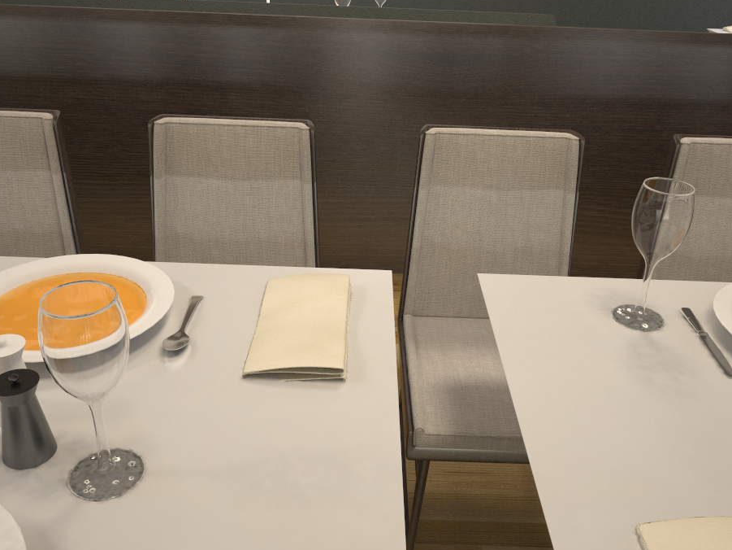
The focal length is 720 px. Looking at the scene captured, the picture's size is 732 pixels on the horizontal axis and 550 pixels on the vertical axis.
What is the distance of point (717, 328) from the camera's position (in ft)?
3.79

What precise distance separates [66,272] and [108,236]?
1.74m

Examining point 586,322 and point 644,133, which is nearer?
point 586,322

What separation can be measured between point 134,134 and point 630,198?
74.5 inches

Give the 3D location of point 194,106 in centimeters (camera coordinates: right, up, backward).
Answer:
(-62, 61, -261)

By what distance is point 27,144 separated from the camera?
1589 millimetres

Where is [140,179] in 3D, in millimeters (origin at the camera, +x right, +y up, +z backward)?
(-861, 364, -2740)

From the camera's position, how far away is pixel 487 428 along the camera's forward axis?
1.35 meters

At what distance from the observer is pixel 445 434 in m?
1.34

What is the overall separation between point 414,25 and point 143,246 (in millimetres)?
1357

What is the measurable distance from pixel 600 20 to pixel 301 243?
362cm

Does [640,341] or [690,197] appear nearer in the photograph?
[690,197]

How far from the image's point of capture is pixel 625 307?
3.92 ft

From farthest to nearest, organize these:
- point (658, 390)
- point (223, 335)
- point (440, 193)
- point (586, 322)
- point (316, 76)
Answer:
1. point (316, 76)
2. point (440, 193)
3. point (586, 322)
4. point (223, 335)
5. point (658, 390)

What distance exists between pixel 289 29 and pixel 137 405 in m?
1.85

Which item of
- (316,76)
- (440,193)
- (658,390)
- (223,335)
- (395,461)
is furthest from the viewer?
(316,76)

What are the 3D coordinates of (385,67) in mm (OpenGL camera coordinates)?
(69, 734, -2536)

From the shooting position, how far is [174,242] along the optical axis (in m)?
1.68

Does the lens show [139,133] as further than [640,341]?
Yes

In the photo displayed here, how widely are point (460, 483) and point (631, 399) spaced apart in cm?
99

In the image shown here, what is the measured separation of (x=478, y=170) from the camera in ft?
5.25

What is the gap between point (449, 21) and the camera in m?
2.58

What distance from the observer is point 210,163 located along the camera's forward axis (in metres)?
1.60
